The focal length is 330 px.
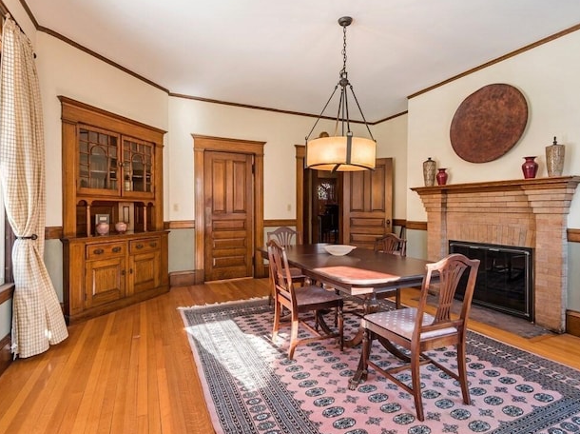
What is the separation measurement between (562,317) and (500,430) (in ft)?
6.57

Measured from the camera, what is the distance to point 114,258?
147 inches

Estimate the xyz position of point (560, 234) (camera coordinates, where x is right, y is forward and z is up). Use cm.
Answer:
(256, 311, -17)

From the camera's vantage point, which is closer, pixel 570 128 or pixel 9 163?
pixel 9 163

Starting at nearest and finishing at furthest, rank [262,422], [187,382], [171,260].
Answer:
[262,422] → [187,382] → [171,260]

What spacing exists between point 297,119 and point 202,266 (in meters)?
2.99

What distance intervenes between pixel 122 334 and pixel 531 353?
353 cm

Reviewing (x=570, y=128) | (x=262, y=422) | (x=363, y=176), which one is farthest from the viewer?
(x=363, y=176)

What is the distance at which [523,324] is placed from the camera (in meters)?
3.33

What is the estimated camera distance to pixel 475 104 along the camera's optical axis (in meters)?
3.88

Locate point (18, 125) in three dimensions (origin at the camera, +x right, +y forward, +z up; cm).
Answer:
(-204, 246, 69)

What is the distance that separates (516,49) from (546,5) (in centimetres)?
80

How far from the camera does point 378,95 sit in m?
4.84

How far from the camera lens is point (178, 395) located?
2.08 meters

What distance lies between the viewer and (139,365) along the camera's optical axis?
246 centimetres

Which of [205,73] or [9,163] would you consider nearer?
[9,163]

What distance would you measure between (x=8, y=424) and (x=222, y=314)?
1999 millimetres

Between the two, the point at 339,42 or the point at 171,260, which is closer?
the point at 339,42

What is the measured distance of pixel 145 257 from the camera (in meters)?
4.19

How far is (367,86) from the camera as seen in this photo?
176 inches

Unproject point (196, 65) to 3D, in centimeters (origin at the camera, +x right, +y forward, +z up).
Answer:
(-111, 387, 179)

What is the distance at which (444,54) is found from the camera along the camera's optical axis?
11.8 feet

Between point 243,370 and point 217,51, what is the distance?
124 inches
